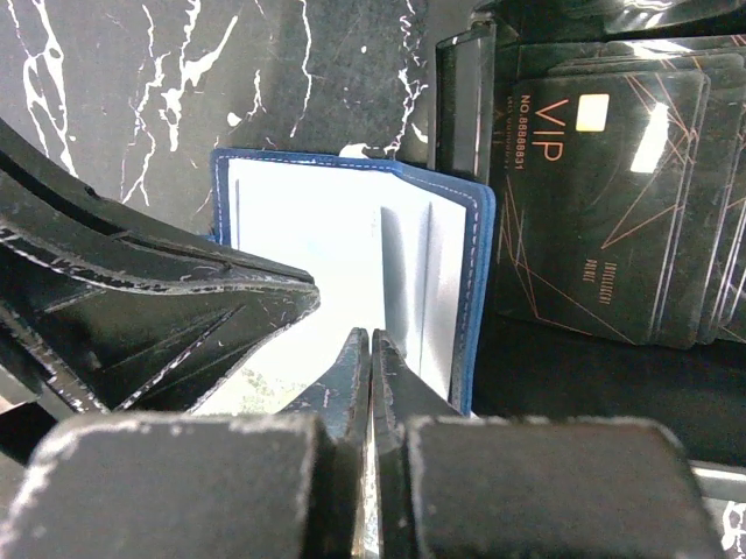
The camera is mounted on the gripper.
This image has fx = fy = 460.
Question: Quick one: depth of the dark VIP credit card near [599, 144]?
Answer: ~14.5 cm

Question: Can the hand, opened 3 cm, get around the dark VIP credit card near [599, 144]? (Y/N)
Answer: N

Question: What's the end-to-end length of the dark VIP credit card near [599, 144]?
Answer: ~8.5 cm

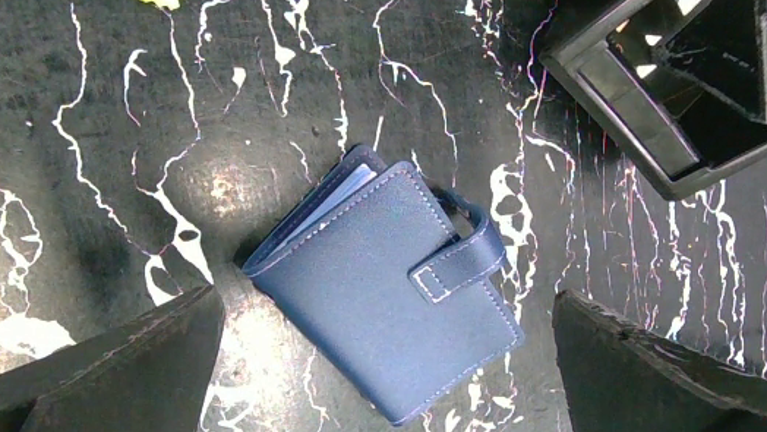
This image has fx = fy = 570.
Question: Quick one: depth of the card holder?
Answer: ~23.5 cm

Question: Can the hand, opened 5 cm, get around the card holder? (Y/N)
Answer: N

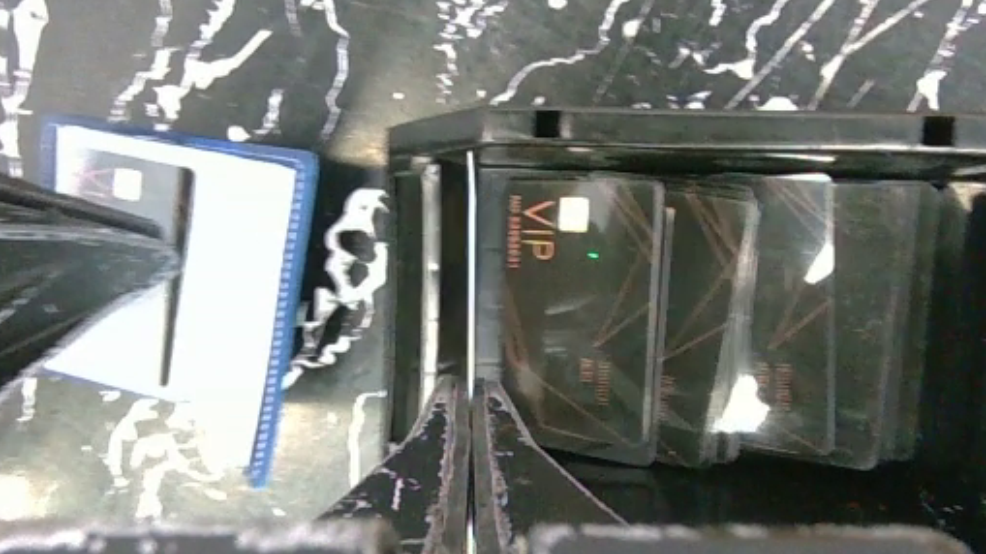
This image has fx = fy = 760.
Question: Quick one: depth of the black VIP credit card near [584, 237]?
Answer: ~24.9 cm

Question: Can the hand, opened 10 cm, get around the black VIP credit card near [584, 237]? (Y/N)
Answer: Y

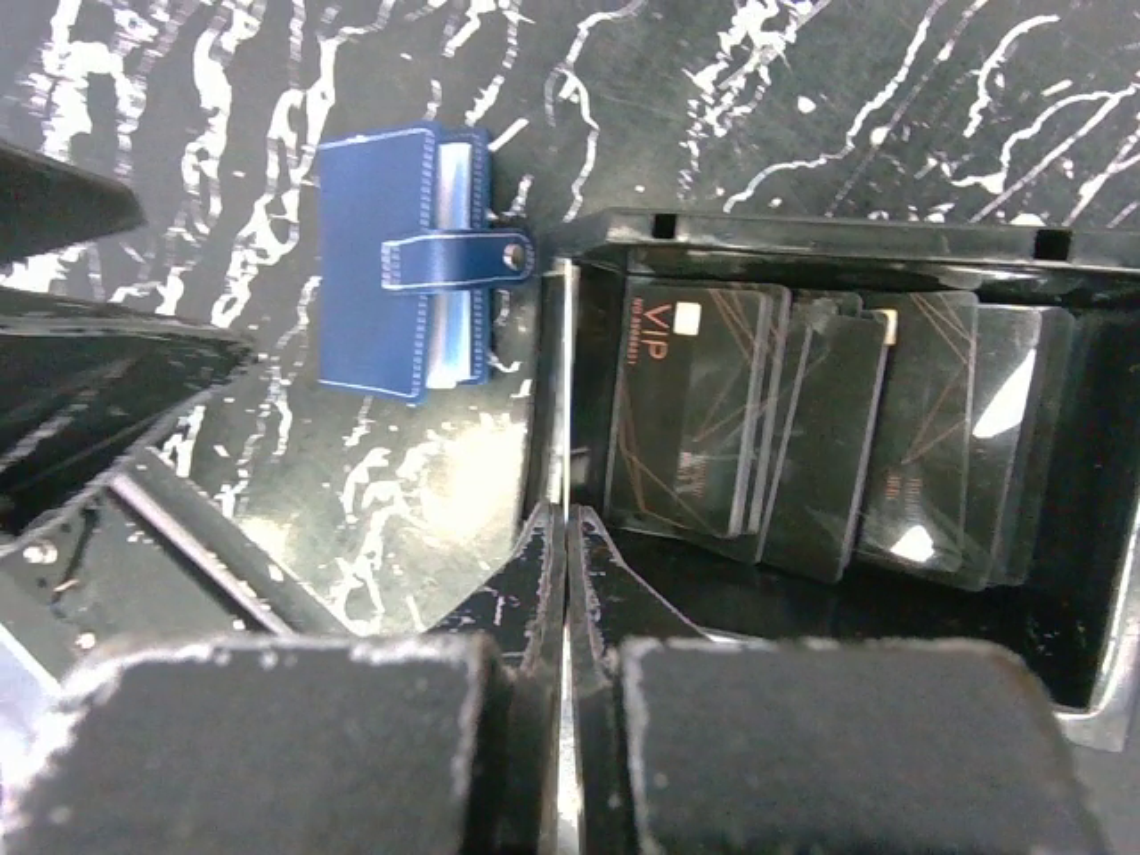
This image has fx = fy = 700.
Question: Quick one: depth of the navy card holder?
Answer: ~25.3 cm

